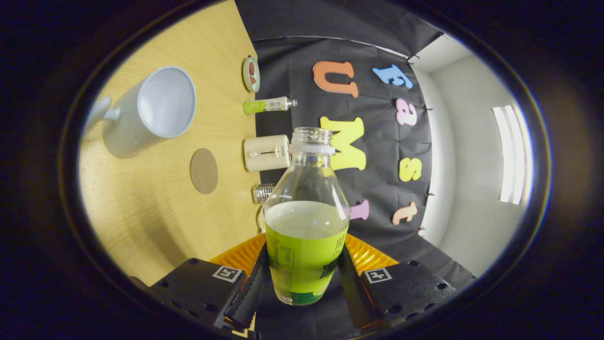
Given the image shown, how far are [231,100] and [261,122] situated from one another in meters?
0.315

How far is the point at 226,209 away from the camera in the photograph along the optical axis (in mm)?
379

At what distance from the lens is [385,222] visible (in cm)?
102.2

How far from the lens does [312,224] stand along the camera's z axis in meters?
0.091

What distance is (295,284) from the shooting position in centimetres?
9.4

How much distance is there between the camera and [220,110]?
36.6 cm

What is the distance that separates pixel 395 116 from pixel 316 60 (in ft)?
2.306

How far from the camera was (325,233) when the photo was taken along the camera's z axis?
0.090 m

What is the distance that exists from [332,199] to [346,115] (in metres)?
0.869

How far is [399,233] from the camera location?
1.048 m

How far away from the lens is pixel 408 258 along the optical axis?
2.395ft

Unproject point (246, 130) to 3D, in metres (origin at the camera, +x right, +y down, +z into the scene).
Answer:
(-0.250, -0.203, 0.575)

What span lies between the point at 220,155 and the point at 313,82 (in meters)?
0.724

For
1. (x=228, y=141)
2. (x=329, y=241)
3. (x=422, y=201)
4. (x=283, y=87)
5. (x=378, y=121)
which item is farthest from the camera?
(x=422, y=201)

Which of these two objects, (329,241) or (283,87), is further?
(283,87)

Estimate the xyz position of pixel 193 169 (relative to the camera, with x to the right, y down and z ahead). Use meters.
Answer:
(-0.229, -0.008, 0.247)

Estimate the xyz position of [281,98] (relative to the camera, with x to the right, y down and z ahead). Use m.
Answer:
(-0.094, -0.331, 0.517)

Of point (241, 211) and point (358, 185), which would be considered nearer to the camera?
point (241, 211)

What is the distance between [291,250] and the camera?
9.0 cm

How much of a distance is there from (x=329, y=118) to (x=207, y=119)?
0.670m

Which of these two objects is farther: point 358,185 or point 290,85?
point 358,185

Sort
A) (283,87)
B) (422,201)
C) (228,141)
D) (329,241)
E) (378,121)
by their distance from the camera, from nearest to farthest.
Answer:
1. (329,241)
2. (228,141)
3. (283,87)
4. (378,121)
5. (422,201)

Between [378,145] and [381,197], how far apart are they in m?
0.418
